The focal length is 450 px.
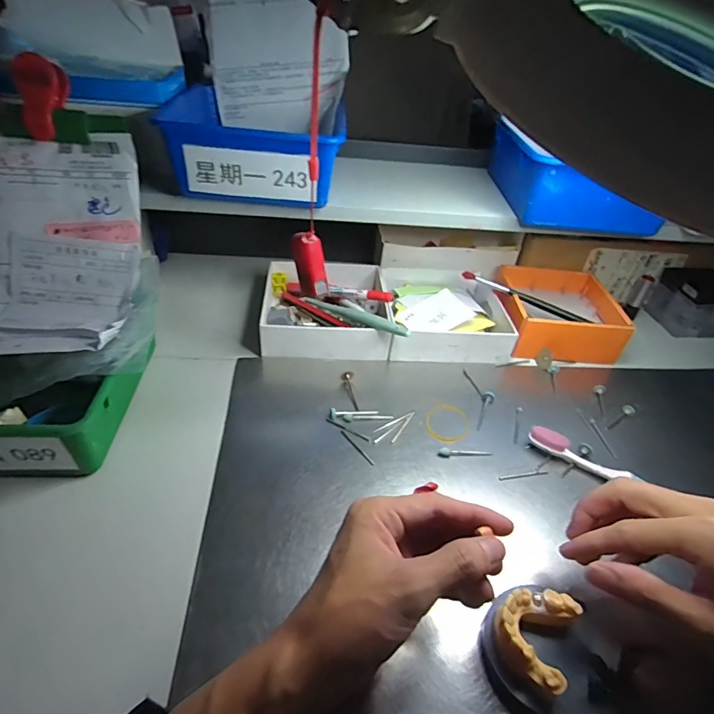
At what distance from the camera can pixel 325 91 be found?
1.591 ft

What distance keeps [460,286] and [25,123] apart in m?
0.458

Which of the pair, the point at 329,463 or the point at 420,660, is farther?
the point at 329,463

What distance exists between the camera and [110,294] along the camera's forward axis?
384 millimetres

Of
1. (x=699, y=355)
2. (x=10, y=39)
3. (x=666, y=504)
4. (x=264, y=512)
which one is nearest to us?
(x=666, y=504)

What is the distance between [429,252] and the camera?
553mm

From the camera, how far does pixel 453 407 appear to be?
0.432 metres

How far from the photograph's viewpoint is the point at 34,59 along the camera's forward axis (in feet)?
1.143

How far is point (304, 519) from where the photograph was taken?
327 mm

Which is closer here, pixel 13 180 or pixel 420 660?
pixel 420 660

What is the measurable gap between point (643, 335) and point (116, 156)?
623mm

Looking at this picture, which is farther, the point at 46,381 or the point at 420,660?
the point at 46,381

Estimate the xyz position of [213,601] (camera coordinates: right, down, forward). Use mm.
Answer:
(-90, 152, 282)

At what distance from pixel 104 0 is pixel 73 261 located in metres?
0.248

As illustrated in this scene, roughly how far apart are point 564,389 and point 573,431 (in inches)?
2.48

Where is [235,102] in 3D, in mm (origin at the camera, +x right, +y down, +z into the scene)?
(-133, -280, 498)

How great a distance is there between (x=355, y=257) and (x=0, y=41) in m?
0.432

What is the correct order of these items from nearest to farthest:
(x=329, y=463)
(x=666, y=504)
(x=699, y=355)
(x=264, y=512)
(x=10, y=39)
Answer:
(x=666, y=504) < (x=264, y=512) < (x=329, y=463) < (x=10, y=39) < (x=699, y=355)

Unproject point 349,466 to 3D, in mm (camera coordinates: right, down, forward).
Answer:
(-6, 88, 362)

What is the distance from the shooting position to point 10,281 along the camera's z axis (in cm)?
38.7

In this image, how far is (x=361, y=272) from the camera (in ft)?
1.818

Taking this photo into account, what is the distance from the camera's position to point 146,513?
0.375 m

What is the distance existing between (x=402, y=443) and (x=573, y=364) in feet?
0.775
